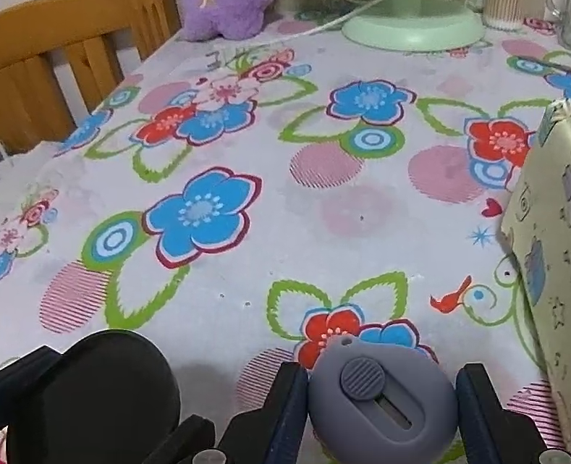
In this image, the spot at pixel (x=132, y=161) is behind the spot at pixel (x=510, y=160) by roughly 8.3 centimeters.
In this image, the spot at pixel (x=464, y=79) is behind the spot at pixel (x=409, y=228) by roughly 12.6 centimeters.
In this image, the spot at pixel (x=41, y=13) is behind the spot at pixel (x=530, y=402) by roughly 47.0 centimeters.
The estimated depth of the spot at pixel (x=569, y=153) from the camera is 14.3 centimeters.
